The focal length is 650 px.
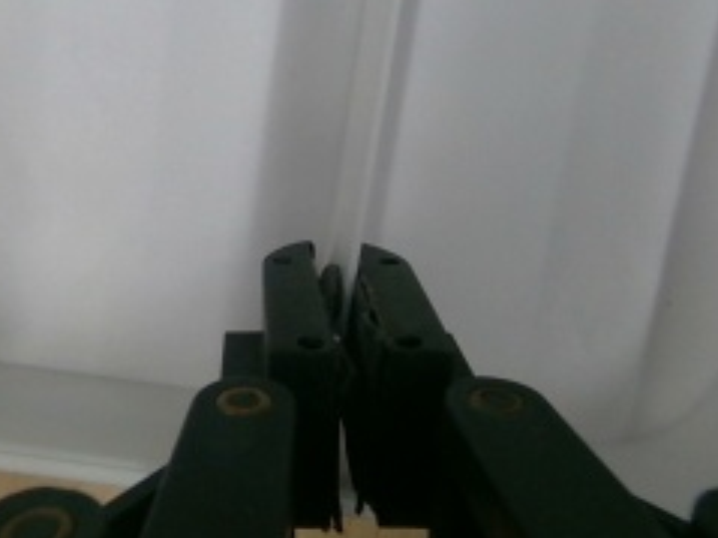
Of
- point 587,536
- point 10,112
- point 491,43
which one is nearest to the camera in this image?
point 587,536

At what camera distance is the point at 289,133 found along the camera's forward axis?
0.186 metres

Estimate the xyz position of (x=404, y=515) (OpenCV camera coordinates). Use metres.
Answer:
(0.005, 0.032, 0.086)

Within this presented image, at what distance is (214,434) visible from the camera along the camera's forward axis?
0.066m

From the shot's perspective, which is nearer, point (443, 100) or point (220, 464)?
point (220, 464)

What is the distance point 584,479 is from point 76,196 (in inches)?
6.30

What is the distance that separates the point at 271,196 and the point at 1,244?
0.080 metres

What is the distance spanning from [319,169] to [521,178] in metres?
0.060

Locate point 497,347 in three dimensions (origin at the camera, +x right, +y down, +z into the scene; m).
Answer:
(0.040, 0.023, 0.205)

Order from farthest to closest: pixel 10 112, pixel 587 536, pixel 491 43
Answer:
pixel 491 43, pixel 10 112, pixel 587 536

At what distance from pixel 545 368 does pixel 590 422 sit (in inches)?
0.87

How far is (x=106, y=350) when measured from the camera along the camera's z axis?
0.185 m

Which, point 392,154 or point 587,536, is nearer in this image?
point 587,536

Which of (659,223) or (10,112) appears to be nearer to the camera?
(10,112)

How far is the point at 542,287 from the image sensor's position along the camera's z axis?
205 millimetres

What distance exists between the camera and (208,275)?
0.189 m

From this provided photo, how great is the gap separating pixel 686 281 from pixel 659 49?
0.226 feet

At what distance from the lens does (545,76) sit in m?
0.199

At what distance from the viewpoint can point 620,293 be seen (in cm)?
21.0

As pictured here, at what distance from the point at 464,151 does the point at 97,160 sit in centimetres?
10.7

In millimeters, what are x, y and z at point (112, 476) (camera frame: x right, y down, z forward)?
(-52, 44, 132)

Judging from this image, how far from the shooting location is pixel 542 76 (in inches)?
7.82

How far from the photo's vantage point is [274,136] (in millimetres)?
186
